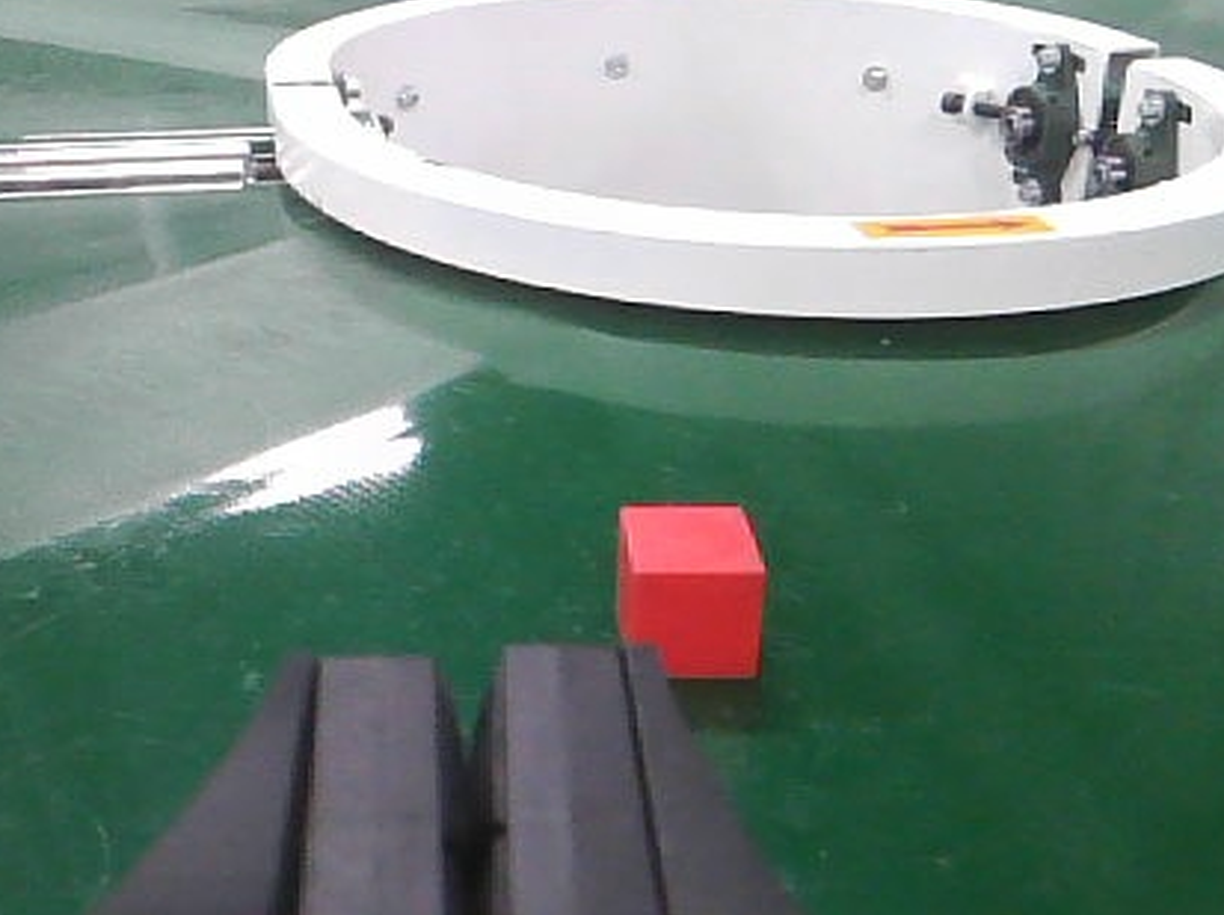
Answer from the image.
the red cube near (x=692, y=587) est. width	0.039 m
